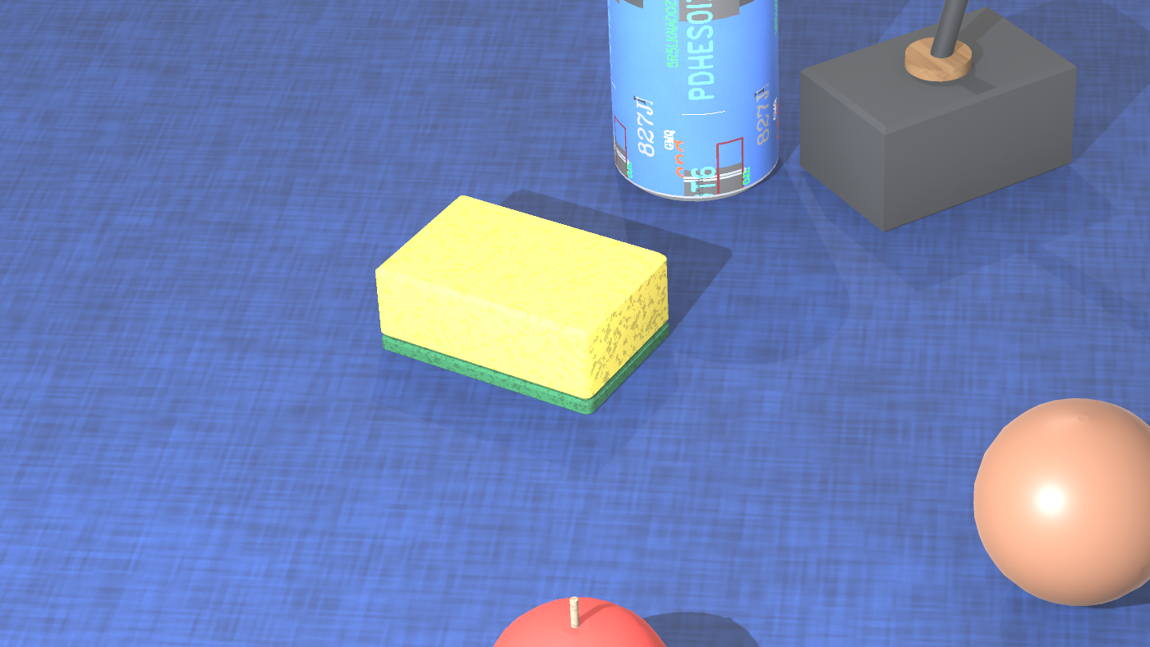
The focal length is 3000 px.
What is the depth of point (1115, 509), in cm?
93.3
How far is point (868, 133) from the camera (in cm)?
114.3
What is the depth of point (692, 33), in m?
1.136
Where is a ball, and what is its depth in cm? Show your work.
Position in the image: (1069, 502)
Edges: (1061, 399), (1061, 603)
Apparent size = 603 − 399 = 204 px
True size ≈ 6.5 cm
Depth = focal length × true size ÷ apparent size = 3000 × 6.5 ÷ 204 = 95.6 cm
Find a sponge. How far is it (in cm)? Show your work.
Position in the image: (524, 303)
Edges: (383, 263), (658, 344)
Apparent size = √((658 − 383)² + (344 − 263)²) = 287 px
True size ≈ 10.5 cm
Depth = focal length × true size ÷ apparent size = 3000 × 10.5 ÷ 287 = 109.8 cm
